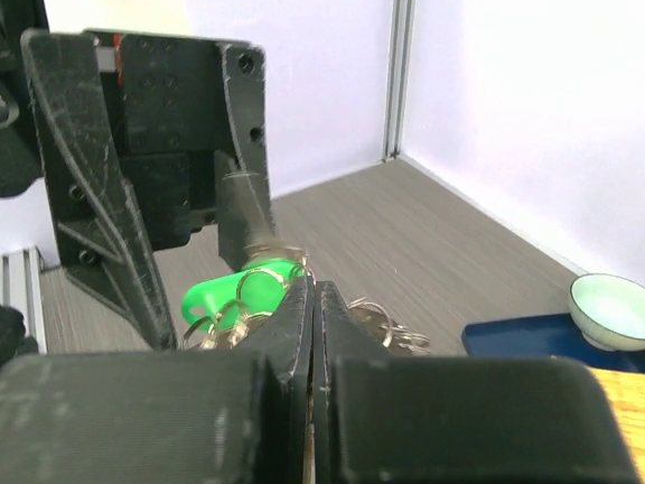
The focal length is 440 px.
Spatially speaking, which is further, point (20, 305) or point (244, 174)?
point (20, 305)

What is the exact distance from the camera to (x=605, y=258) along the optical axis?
64.2 cm

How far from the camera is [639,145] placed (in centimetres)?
55.4

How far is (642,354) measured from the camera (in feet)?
1.728

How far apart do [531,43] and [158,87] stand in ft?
2.058

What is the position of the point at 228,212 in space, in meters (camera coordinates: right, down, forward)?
(-0.043, -0.014, 0.202)

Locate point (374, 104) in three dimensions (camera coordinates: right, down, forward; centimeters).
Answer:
(10.9, -28.7, 91.4)

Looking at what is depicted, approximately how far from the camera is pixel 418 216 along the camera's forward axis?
30.47 inches

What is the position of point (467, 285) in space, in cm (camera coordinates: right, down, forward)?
(21.2, 6.3, 63.9)

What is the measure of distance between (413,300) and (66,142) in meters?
0.525

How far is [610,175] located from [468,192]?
0.883 ft

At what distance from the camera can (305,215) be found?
78.3 centimetres

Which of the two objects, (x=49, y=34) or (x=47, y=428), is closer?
(x=47, y=428)

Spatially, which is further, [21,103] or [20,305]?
[20,305]

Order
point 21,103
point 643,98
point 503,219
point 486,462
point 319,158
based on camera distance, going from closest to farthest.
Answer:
point 486,462 → point 21,103 → point 643,98 → point 503,219 → point 319,158

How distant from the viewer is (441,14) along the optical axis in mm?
762

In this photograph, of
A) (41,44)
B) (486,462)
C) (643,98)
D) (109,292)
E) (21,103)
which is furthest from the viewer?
(643,98)

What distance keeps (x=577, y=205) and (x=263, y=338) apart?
69.3 centimetres

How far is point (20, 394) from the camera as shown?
33 mm

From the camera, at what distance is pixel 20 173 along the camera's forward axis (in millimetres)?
228

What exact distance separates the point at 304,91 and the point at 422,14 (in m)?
0.261

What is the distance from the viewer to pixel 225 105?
8.09 inches

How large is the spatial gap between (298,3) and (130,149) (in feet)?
2.101
